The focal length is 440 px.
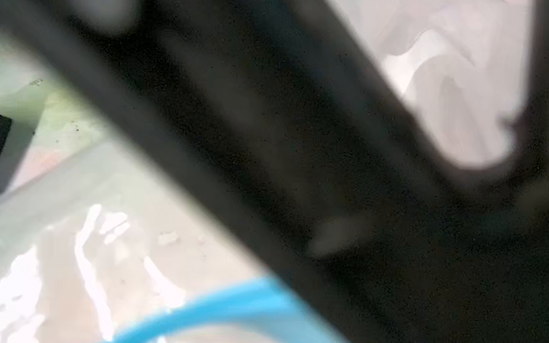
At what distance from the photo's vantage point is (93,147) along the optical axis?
1.078 feet

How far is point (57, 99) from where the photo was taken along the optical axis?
0.358m

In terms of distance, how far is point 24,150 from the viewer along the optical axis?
1.107 ft

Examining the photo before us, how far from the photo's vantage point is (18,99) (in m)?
0.363

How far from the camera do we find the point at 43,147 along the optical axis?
0.336 metres

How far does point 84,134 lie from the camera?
1.103 feet
